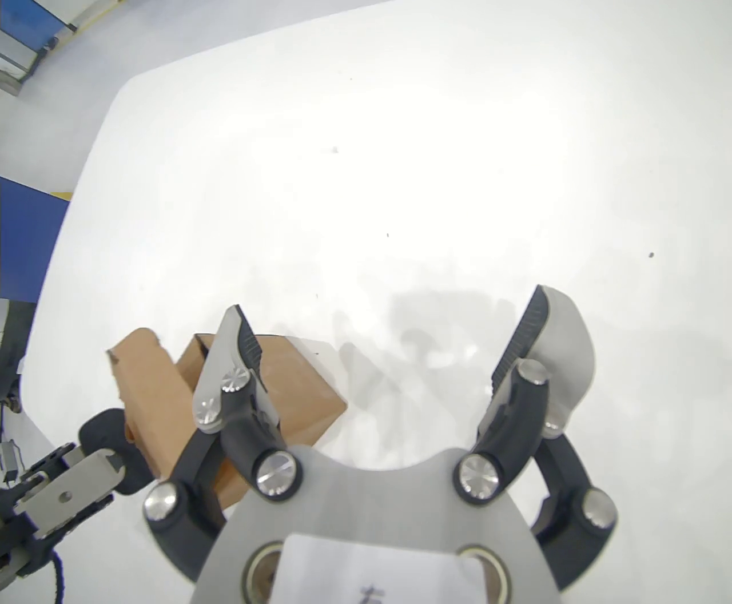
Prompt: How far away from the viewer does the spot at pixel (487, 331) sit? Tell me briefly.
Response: About 182 millimetres from the camera.

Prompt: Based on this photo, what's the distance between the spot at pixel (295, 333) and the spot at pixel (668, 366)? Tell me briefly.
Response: About 243 millimetres.

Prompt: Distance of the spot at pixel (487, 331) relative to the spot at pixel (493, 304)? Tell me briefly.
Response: Roughly 19 millimetres in a straight line.

